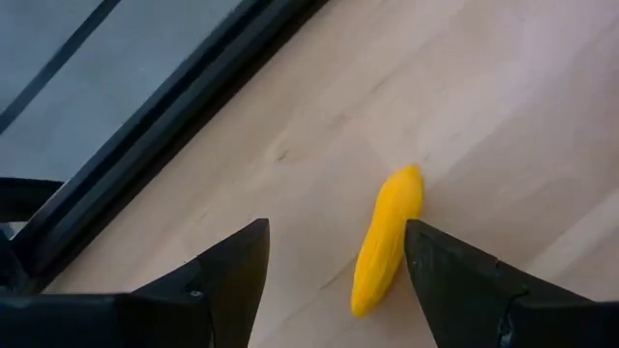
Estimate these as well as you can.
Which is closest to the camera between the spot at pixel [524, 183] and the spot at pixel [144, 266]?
the spot at pixel [524, 183]
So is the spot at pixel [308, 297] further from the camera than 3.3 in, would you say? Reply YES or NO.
YES
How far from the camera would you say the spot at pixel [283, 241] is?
6 in
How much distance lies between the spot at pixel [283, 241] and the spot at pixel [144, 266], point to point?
3 in
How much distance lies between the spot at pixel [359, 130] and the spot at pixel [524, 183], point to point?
3 in
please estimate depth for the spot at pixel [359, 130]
6 in
